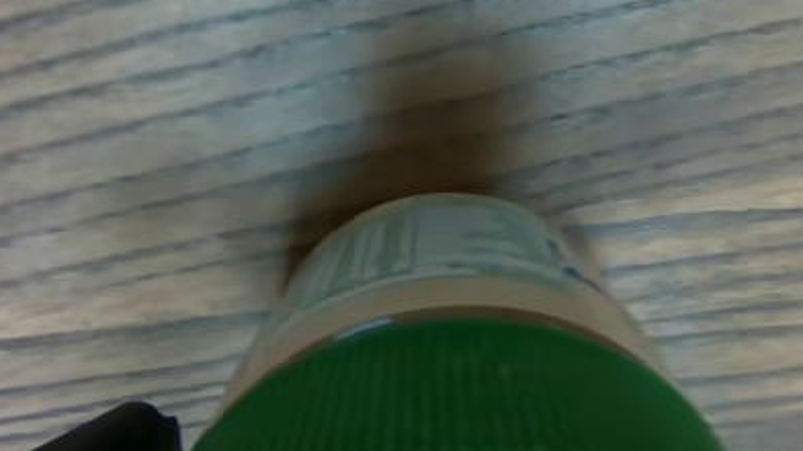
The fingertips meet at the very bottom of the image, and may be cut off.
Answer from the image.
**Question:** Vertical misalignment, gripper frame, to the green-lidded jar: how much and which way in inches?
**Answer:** Up: 1.3 inches.

